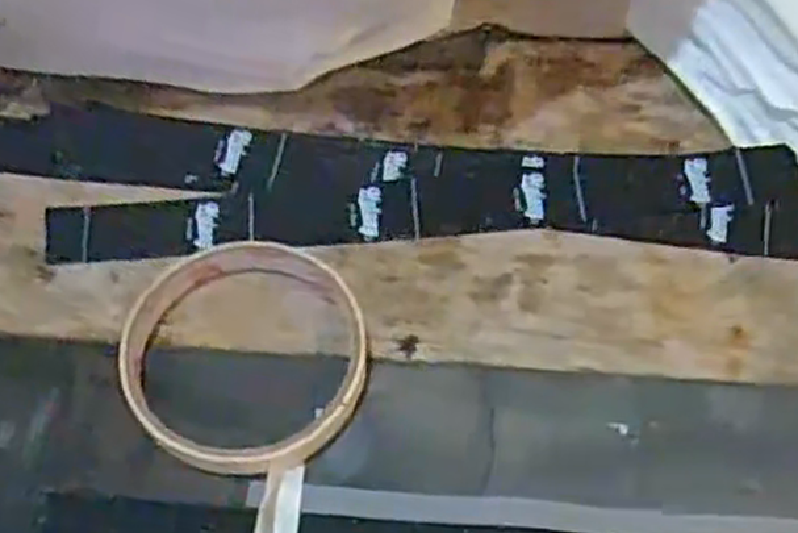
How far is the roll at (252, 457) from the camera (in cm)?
36.0
